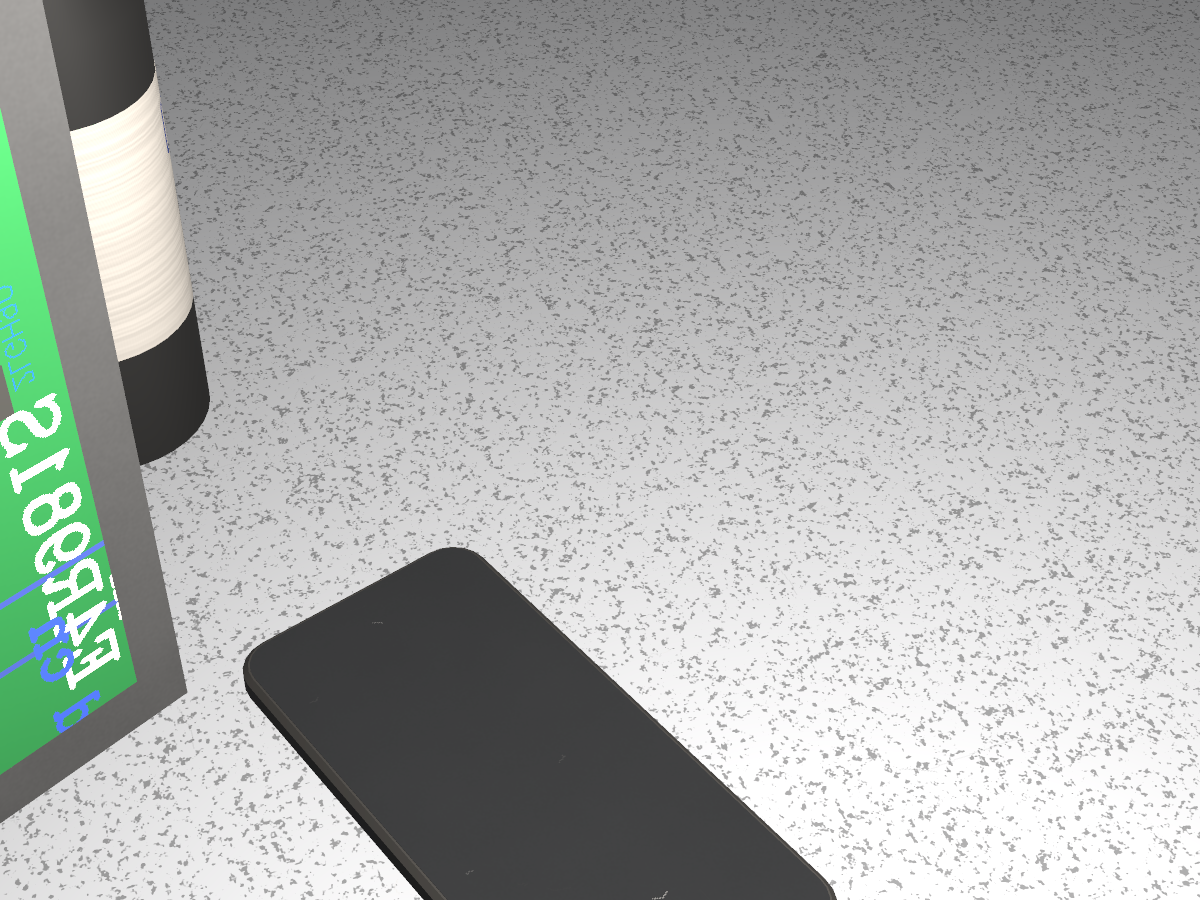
- which is deeper point (x=131, y=411) or point (x=361, y=726)
- Point (x=131, y=411) is the farther one.
- So how far away from us is point (x=499, y=336) in this picture?
- I'd estimate 56.3cm.
- What is the distance between point (x=879, y=708) and point (x=361, y=726), measured point to point?
- About 13.4cm, straight-line.
